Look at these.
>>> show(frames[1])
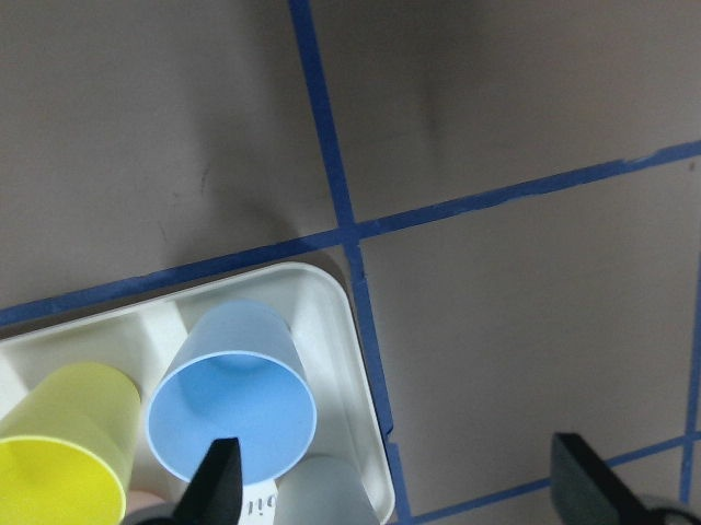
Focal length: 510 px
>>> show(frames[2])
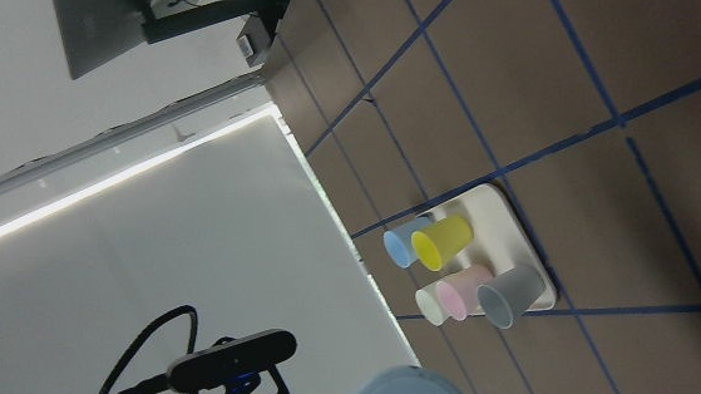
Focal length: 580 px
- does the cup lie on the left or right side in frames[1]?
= left
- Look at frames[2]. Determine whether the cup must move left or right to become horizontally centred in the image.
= left
